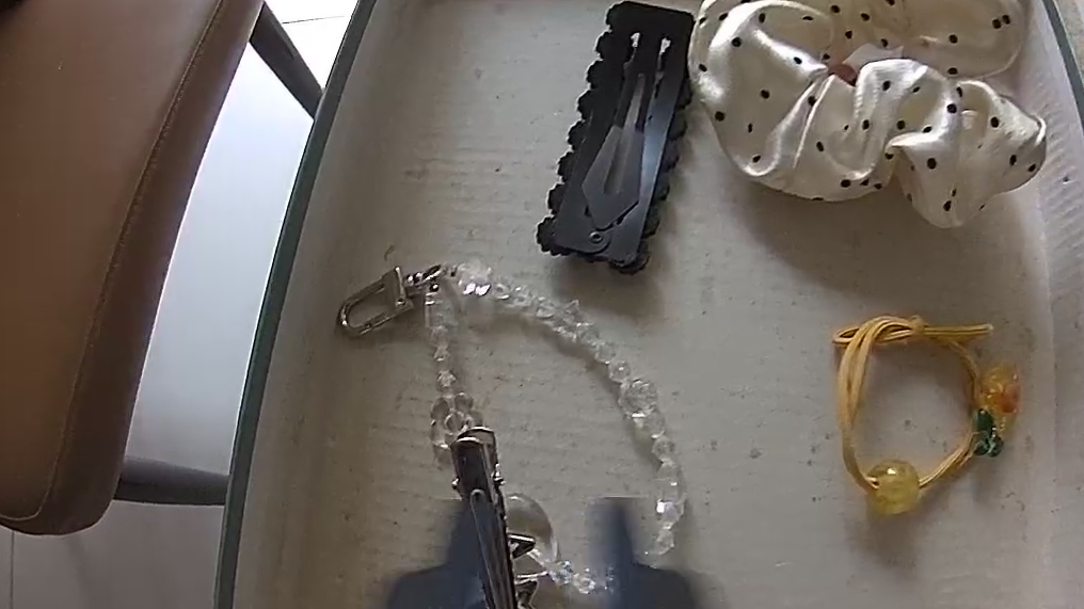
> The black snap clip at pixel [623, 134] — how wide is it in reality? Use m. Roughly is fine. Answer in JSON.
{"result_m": 0.03}
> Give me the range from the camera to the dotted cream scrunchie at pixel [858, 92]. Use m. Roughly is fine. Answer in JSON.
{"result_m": 0.14}
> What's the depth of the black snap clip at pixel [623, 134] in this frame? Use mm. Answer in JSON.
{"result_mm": 165}
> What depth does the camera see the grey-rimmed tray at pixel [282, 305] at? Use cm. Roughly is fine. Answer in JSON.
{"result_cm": 14}
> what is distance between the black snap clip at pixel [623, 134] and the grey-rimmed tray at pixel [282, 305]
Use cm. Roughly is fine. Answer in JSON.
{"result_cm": 10}
